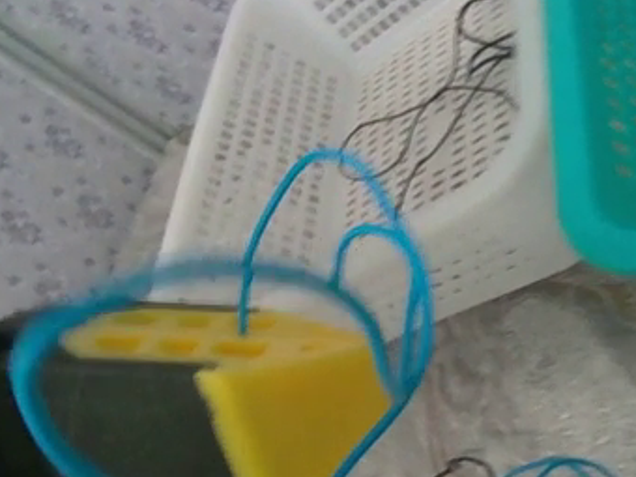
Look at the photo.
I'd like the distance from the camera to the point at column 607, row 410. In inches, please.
~11.4 in

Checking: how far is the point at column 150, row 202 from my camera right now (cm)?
~85.4 cm

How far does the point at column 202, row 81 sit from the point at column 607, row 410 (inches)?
~25.8 in

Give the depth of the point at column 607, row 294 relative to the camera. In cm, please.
~31.9 cm

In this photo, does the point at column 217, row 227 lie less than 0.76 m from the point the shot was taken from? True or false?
true

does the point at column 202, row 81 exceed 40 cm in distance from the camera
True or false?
true

